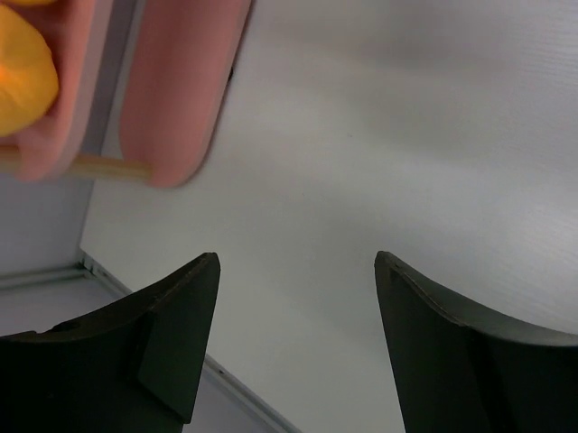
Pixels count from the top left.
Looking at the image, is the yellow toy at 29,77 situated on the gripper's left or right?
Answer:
Left, that's it.
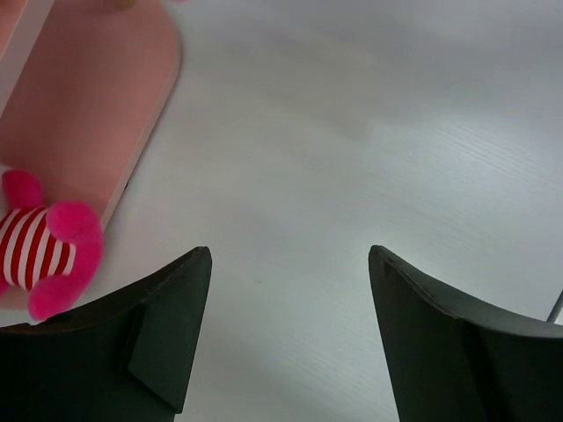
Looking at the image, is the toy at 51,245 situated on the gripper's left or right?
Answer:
Left, that's it.
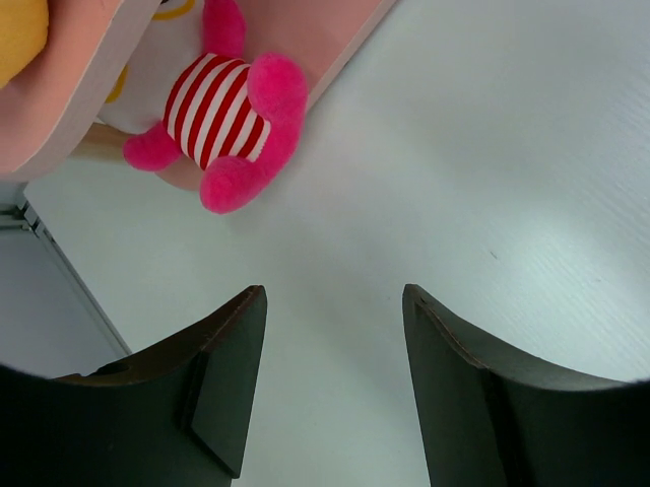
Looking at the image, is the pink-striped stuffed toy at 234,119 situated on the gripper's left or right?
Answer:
Left, that's it.
